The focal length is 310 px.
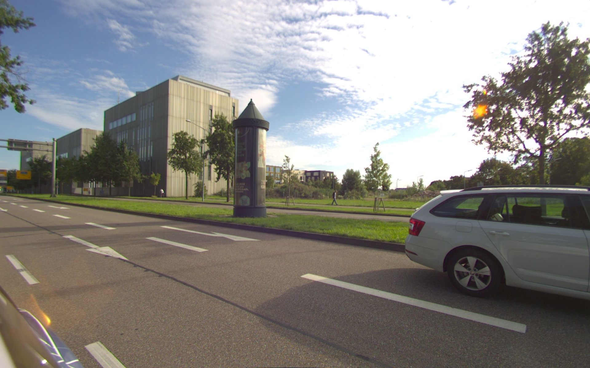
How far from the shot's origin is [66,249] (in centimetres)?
752

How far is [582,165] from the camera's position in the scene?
6656cm

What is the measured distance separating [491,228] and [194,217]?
11.6 m

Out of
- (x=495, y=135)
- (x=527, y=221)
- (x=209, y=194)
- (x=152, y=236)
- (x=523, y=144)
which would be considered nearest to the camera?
(x=527, y=221)

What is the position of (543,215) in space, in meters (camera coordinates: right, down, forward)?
(3.45, 0.44, 4.18)

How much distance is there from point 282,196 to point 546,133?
54.0 meters

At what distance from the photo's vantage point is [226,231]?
406 inches

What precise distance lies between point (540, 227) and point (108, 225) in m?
13.6

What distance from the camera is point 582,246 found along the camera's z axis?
3386 millimetres

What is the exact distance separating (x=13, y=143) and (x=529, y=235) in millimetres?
45912

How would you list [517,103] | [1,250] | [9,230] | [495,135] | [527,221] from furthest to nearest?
[495,135], [517,103], [9,230], [1,250], [527,221]

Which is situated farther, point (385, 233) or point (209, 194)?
point (209, 194)

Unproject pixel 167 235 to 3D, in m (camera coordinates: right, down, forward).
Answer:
(-3.87, 1.63, 9.64)

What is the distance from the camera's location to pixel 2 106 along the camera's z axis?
54.6 feet

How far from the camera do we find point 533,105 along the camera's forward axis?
16.9 meters

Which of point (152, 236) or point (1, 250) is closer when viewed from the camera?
point (1, 250)

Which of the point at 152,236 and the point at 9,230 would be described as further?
the point at 9,230

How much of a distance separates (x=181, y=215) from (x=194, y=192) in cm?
4996

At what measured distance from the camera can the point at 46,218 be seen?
51.2 feet

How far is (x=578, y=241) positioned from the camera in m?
3.43

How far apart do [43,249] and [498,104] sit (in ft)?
71.8

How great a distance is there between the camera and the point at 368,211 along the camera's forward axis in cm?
2603

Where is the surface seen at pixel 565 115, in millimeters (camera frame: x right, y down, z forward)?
(15885, -3799, 17708)
